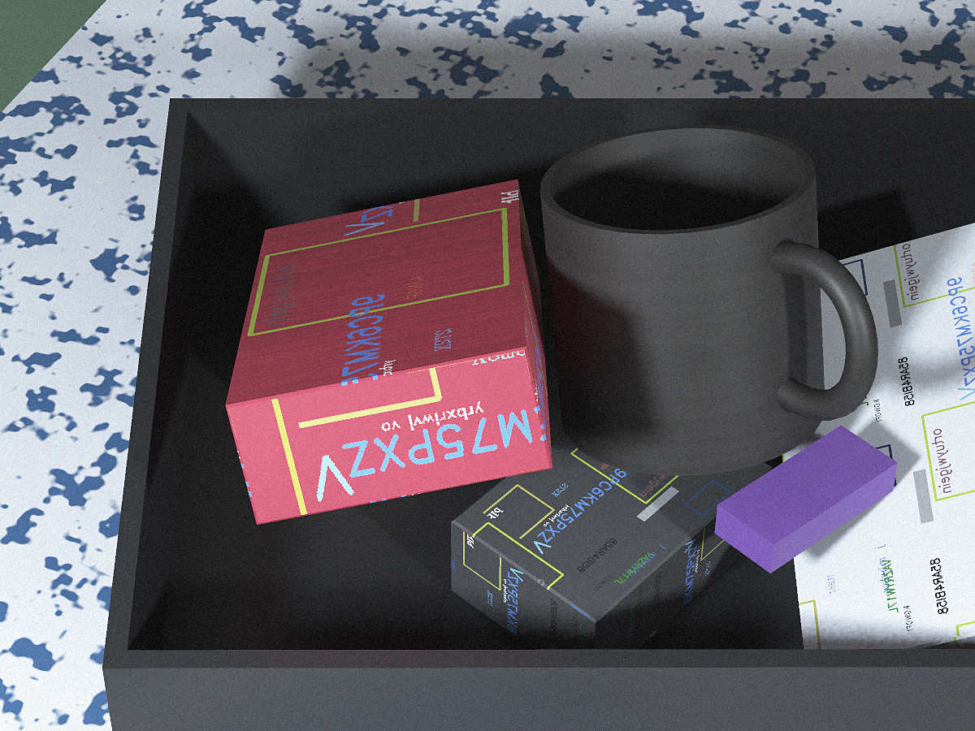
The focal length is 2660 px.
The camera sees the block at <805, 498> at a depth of 846 mm.
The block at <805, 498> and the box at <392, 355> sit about 147 mm from each other.
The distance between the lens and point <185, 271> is 955 mm.
